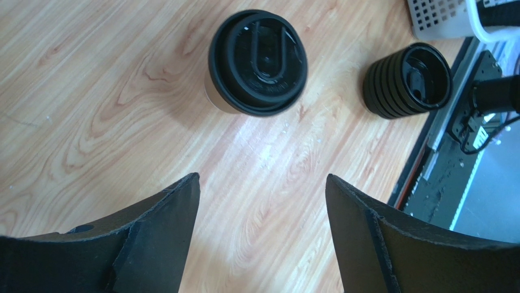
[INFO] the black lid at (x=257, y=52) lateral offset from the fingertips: 5 mm to the left
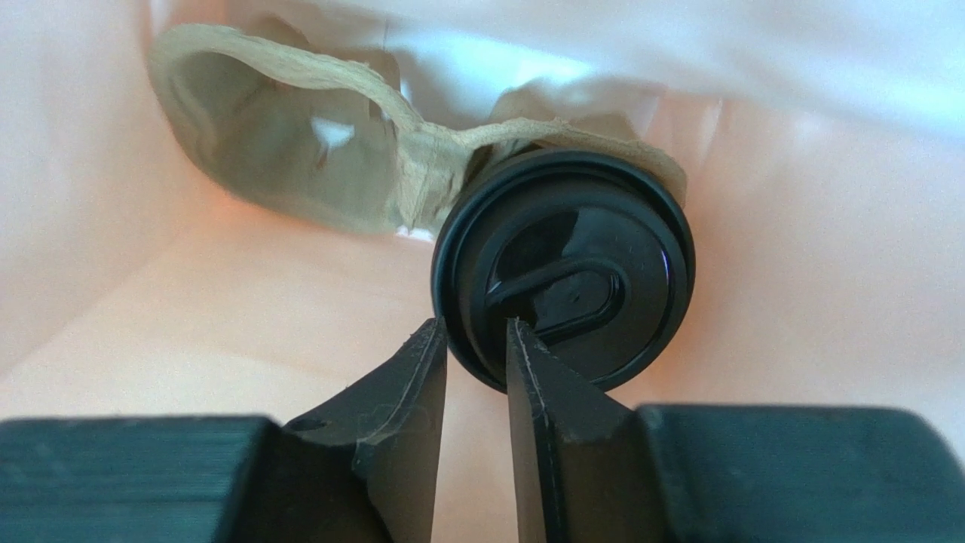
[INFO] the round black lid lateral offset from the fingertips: 28 mm to the right
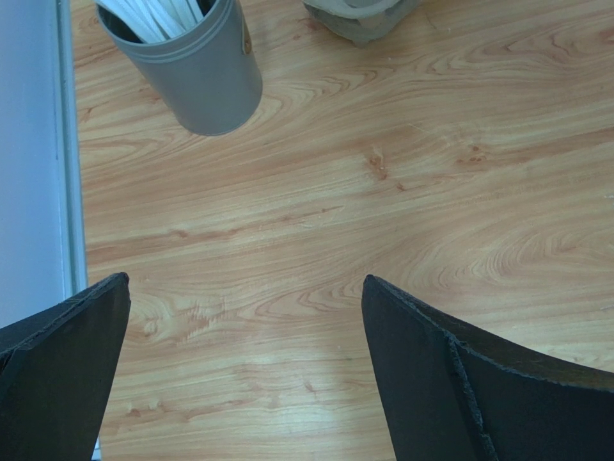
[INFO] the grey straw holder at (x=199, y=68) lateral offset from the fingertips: 40 mm to the left
